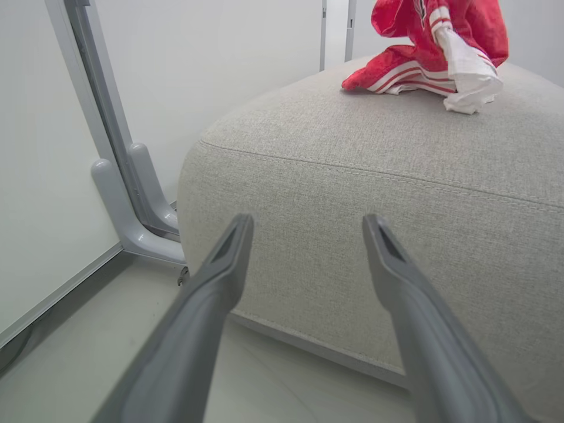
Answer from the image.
Q: Between the point at (23,359) and the point at (117,274), which is nearer the lens?
A: the point at (23,359)
Q: Along the camera's optical axis, how much farther is the point at (201,90) than the point at (458,295) in centimetres? No need to be exact. Say it as you would aloud.
A: forty-seven centimetres
Q: The point at (40,65) and the point at (548,341): distance in centimetres? No need to be exact. Say it as you would aloud.
A: sixty-five centimetres
Q: How far off is the point at (23,359) from the point at (458,295) in centimetres? No need to be exact. Say it as you would aloud.
A: sixty-three centimetres
Q: Which is nearest the camera out of the point at (450,145) and the point at (40,65)?
A: the point at (450,145)
Q: What distance separates the point at (548,341) from the camera in centimetres? No need to be exact. Say it as you would aloud.
A: twenty centimetres
Q: How far apart, point to point, are the point at (117,274) and the point at (450,145) in centimetres? No need to be exact. Say it as you would aloud.
A: sixty-five centimetres
